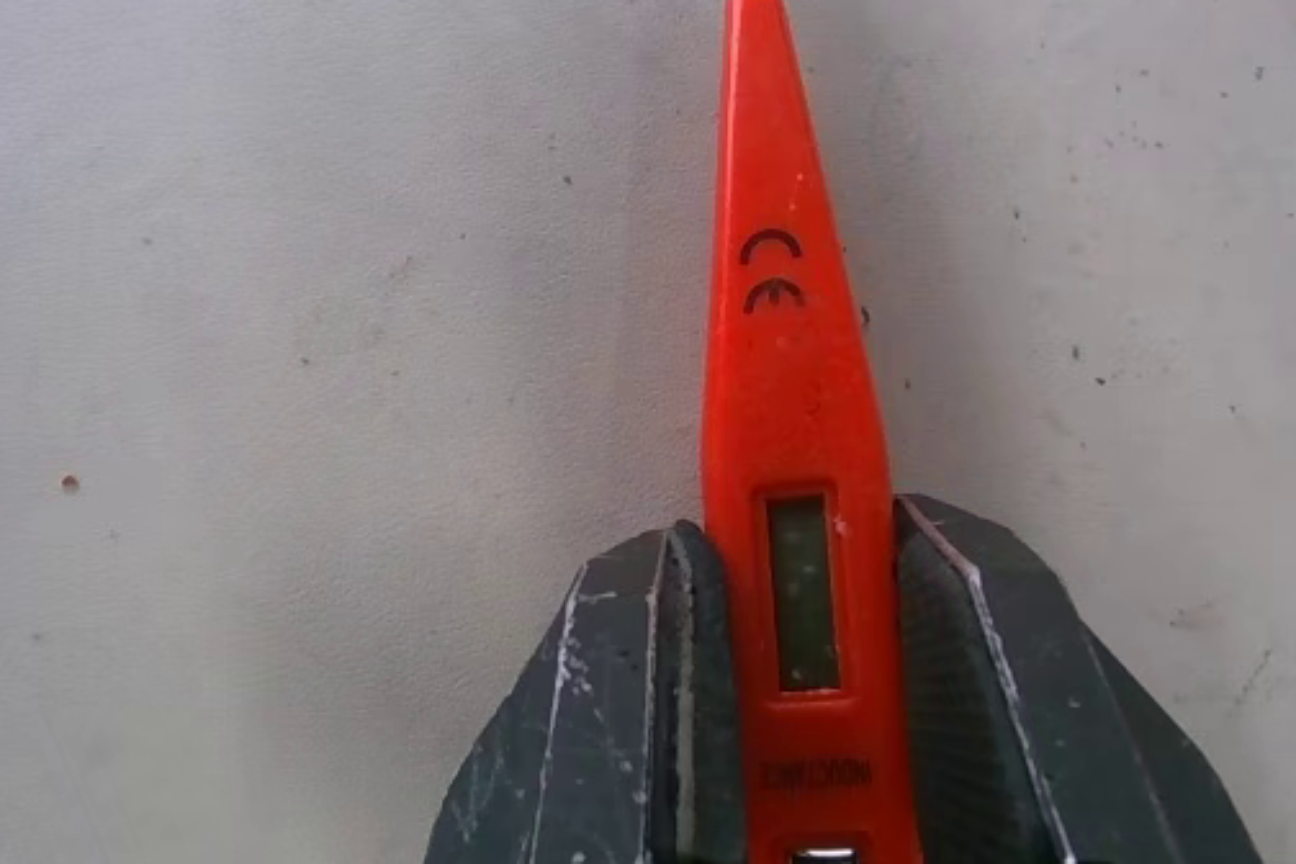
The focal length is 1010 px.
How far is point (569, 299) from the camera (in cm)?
10.3
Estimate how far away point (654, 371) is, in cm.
10.3
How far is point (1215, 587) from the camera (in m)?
0.10
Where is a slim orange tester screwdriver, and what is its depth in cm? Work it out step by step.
Pixel: (793, 505)
Opposite edges: (705, 510), (889, 496)
Apparent span = √((889 - 705)² + (510 - 496)²) = 185 px
Physical span ≈ 1.7 cm
Depth = focal length × physical span / apparent span = 1010 × 1.7 / 185 = 9.3 cm
